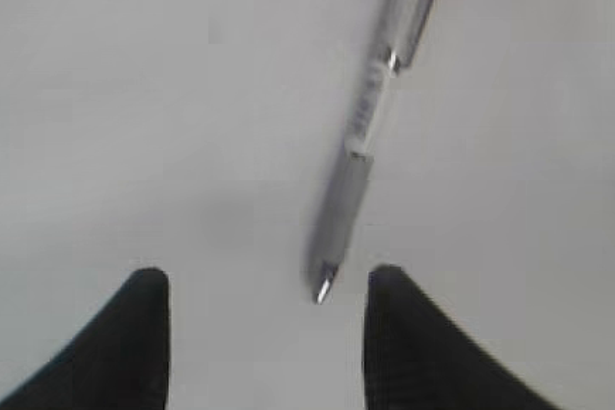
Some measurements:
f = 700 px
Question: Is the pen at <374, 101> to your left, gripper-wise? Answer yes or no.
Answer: no

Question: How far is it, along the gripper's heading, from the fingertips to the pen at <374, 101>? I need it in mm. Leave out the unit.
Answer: 129

